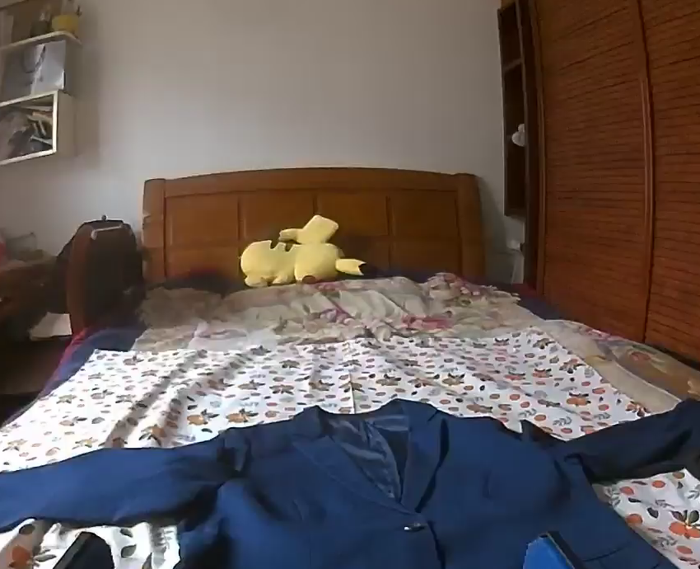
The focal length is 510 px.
Locate the yellow plush toy and estimate the distance from the camera (m). Not visible? Then just say "NOT_FOUND".
=> (298, 253), 1.98 meters
How much distance separates the camera from the wooden headboard seen at (310, 204)? Give it in m. Not visible? Then just say "NOT_FOUND".
=> 2.16 meters
What is the distance between the camera and the surface at (192, 133)? Give it in m.
=> 2.14 meters
Give the pixel coordinates of the louvred wardrobe. Not visible? Then just say "NOT_FOUND".
=> (693, 171)
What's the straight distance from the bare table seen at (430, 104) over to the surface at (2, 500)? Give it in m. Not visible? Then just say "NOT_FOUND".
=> NOT_FOUND
